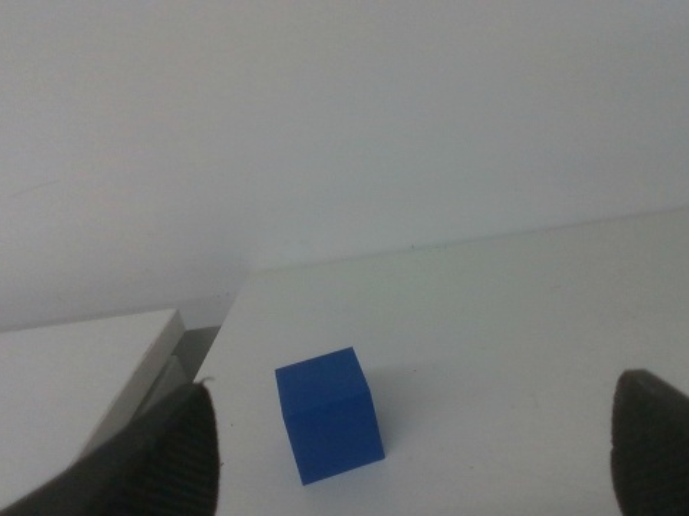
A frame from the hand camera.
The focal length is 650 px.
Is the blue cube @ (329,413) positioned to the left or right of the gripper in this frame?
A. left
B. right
A. left
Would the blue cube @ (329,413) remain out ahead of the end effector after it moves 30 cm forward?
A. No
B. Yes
A. No
